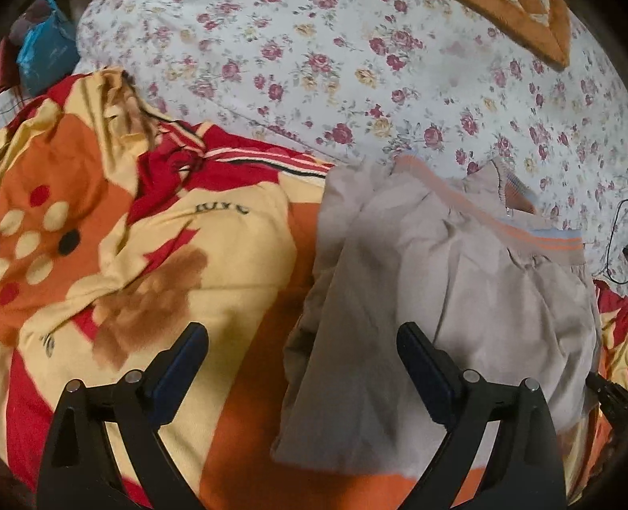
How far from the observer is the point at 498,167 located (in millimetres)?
232

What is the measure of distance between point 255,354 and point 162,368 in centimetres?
8.0

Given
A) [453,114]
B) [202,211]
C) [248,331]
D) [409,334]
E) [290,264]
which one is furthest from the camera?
[453,114]

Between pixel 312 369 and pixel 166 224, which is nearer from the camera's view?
pixel 312 369

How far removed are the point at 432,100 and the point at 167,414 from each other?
0.352 m

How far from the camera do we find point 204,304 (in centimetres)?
14.5

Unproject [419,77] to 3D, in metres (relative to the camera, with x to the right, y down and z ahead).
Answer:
(0.131, -0.213, 0.221)

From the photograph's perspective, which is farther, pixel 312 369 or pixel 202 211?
pixel 202 211

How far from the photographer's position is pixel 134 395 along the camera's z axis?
0.052 meters

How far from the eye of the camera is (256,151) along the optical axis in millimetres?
280

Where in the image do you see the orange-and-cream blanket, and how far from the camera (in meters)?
(162, 250), 0.176 meters

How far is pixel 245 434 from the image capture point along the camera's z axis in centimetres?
11.1

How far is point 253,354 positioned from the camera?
0.469 ft

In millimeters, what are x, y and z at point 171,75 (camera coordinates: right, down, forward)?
(-197, -255, 233)

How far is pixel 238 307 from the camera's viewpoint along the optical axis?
0.154 m

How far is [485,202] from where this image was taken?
244 millimetres

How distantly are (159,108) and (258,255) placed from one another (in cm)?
29.1
